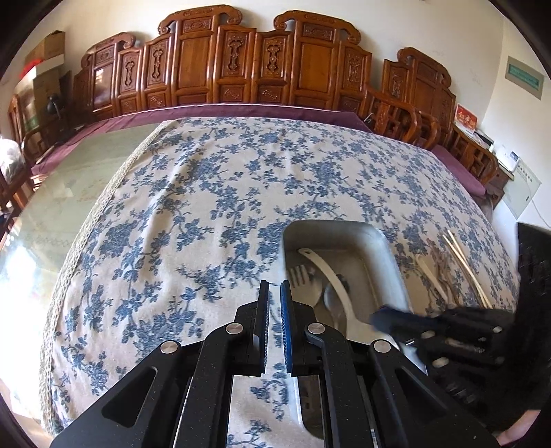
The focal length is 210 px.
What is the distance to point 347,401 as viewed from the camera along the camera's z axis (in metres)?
0.043

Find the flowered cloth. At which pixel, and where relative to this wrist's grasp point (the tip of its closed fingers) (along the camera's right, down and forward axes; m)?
[206,214], offset (-0.098, -0.064, 0.162)

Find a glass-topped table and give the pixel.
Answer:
[62,214]

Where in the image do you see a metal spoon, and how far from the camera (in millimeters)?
[335,307], 216 millimeters

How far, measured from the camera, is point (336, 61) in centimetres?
89.8

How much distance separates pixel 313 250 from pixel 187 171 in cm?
26.2

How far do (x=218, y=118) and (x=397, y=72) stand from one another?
125.5 centimetres

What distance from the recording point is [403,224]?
32.3 centimetres

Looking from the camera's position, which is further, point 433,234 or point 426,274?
point 433,234

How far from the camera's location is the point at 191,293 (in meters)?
0.213

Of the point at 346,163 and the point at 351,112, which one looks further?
the point at 351,112

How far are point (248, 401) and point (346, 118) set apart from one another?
4.047ft

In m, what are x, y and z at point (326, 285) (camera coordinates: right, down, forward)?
(0.057, 0.057, 0.226)

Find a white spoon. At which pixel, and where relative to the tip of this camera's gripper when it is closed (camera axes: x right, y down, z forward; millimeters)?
(330, 276), offset (59, 10, 87)

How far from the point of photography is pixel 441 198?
411 millimetres

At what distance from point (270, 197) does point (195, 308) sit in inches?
7.77

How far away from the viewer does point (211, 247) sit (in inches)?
10.07

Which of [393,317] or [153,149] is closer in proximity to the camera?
[393,317]

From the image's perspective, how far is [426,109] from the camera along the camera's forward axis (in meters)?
1.021

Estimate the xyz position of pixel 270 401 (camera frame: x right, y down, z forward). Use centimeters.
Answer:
(-0.4, 15.2, 15.0)

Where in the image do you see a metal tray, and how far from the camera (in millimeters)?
[385,248], 218 millimeters

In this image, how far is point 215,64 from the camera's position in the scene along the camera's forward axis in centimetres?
88.7

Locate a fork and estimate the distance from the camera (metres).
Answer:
[299,279], 0.230 metres
